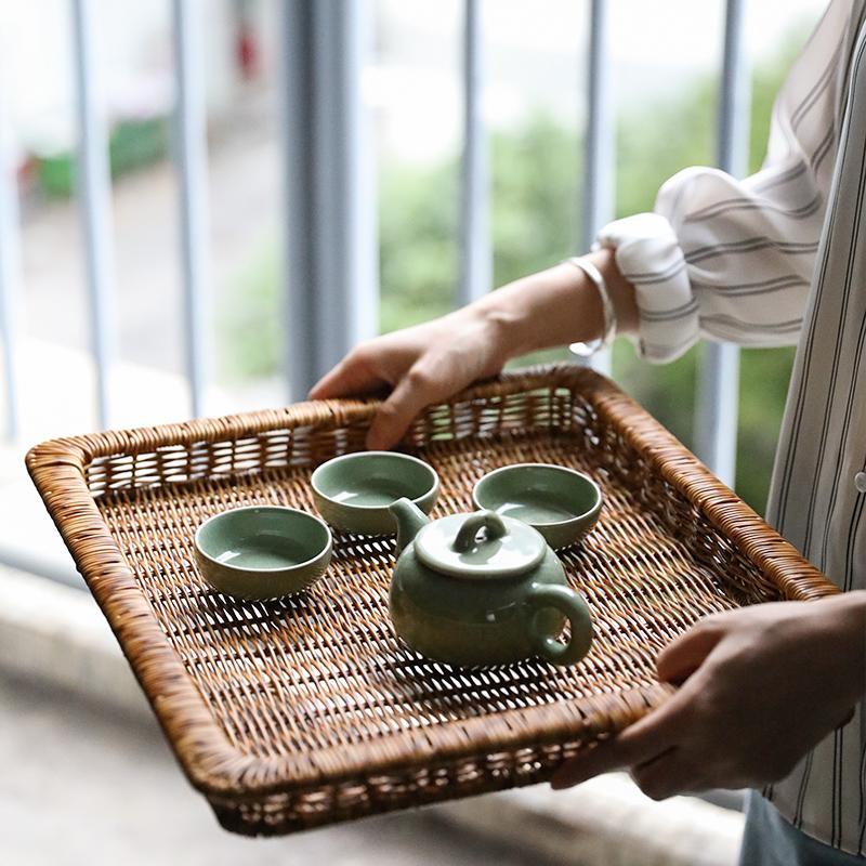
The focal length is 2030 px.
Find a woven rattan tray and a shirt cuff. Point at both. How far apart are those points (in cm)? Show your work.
Woven rattan tray: at (341, 647), depth ~ 105.3 cm
Shirt cuff: at (655, 284), depth ~ 124.8 cm
Gap in the image plane ~ 27.4 cm
Depth gap = 124.8 - 105.3 = 19.5 cm
Total distance = sqrt(gap in the image plane**2 + depth gap**2) = sqrt(27.4**2 + 19.5**2) = 33.6 cm
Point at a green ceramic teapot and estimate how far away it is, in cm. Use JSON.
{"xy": [482, 590], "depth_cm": 102.7}
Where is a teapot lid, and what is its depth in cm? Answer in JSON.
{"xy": [480, 546], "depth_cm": 105.8}
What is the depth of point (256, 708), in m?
1.00
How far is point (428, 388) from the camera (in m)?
1.25
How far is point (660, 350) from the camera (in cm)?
128.0
